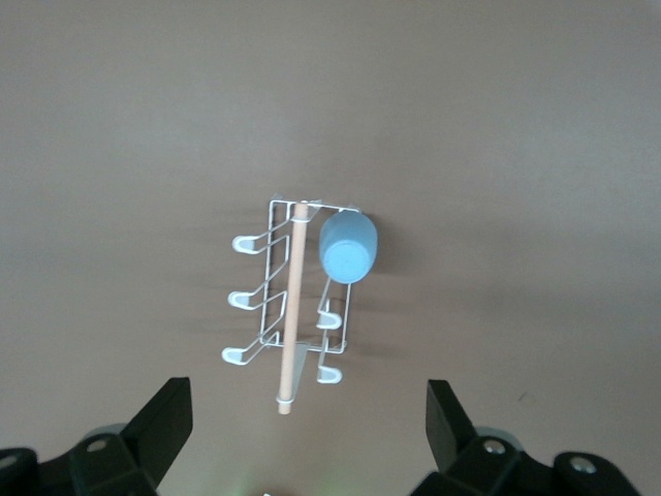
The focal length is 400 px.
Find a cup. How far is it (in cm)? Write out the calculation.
Location: (348, 247)
Edges: (319, 246), (377, 246)
Apparent size = 377 - 319 = 58 px
True size ≈ 6.7 cm
Distance from the camera = focal length · true size / apparent size = 400 · 6.7 / 58 = 46.2 cm
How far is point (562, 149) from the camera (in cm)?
56.4
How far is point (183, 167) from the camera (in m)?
0.602
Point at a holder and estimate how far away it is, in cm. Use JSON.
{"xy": [271, 221], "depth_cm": 60.5}
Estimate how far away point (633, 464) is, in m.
0.650
